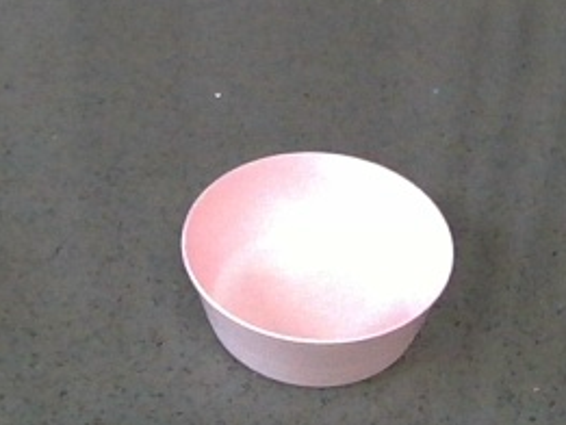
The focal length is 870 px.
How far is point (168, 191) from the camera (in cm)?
48.6
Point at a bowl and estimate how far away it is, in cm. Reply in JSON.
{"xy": [315, 250], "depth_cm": 44.1}
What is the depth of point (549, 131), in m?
0.537
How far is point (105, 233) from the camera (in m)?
0.457
